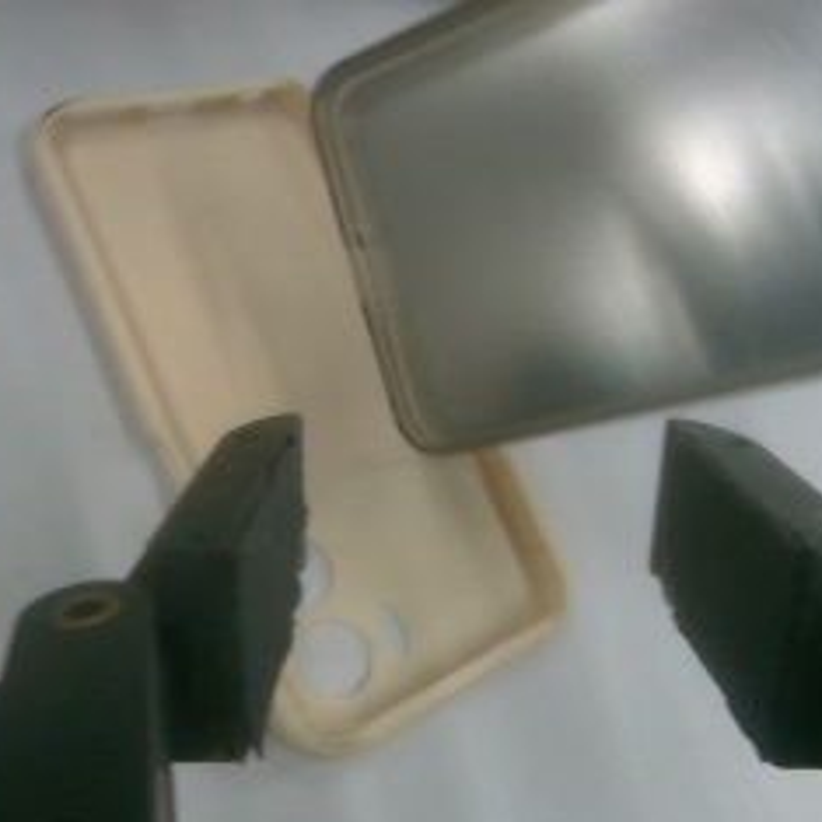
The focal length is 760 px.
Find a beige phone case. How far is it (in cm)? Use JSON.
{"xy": [183, 180], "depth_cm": 19.9}
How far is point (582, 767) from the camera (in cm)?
18.6
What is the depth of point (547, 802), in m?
0.179
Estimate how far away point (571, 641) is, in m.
0.197
